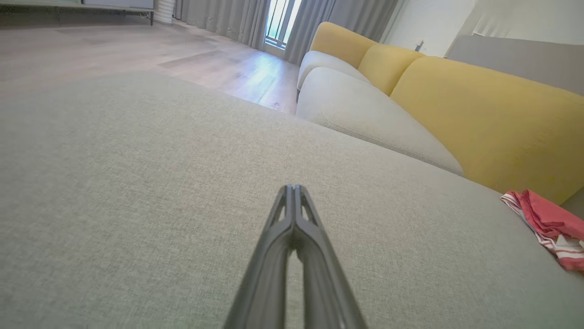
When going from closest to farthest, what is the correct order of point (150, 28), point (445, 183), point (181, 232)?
point (181, 232)
point (445, 183)
point (150, 28)

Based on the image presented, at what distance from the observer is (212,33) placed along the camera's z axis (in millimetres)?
3155

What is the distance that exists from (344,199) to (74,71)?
147.9 centimetres

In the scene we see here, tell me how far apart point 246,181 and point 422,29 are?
103.59 inches

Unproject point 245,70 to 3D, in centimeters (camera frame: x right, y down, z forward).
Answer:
(-44.8, -100.7, 214.6)

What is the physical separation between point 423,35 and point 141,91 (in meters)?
2.507

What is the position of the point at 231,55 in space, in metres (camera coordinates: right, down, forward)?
(-0.668, -1.317, 2.442)

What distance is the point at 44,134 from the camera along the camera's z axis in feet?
0.662

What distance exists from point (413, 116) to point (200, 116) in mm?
1228

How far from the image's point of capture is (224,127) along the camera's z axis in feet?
1.002

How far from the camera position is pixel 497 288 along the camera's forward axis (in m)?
0.235

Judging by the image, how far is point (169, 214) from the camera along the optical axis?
0.585 feet

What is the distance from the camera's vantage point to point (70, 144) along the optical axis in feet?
0.659

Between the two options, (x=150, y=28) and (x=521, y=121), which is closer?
(x=521, y=121)

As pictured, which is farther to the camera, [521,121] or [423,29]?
[423,29]

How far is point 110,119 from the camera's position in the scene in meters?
0.249

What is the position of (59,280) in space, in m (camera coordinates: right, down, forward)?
(-0.139, 0.064, 0.125)

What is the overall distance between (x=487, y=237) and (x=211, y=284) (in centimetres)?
36.3

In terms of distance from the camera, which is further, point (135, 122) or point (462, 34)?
point (462, 34)

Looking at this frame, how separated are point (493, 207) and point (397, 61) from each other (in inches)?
62.44

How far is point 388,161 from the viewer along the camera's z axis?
0.398m

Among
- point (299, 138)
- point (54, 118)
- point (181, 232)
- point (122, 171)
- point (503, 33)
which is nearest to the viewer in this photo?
point (181, 232)

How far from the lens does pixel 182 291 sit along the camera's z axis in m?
0.143
